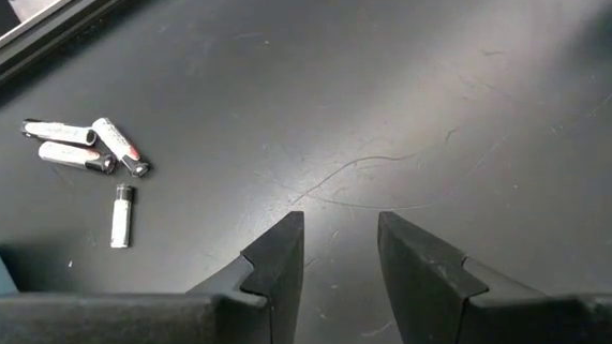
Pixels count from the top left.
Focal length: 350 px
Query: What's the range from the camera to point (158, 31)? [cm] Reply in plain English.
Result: 30.3cm, roughly.
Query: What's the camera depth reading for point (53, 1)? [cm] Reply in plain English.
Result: Roughly 30.1cm from the viewpoint.
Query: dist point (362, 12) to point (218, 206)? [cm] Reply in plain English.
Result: It's about 20.6cm.
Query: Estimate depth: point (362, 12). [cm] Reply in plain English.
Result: It's 30.2cm away.
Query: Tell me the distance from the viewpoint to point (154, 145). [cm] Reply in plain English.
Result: 27.4cm, roughly.
